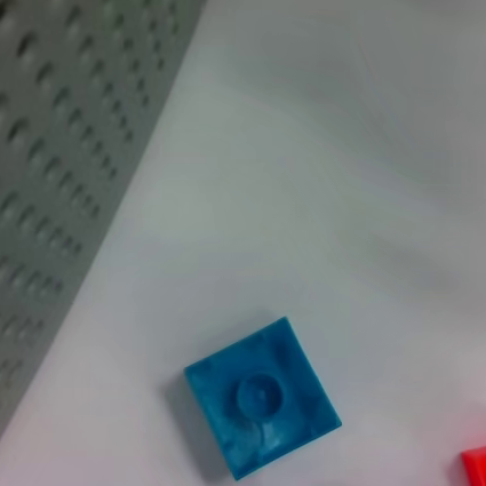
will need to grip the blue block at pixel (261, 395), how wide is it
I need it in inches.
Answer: 1.2
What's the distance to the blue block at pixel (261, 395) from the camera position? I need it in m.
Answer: 0.190
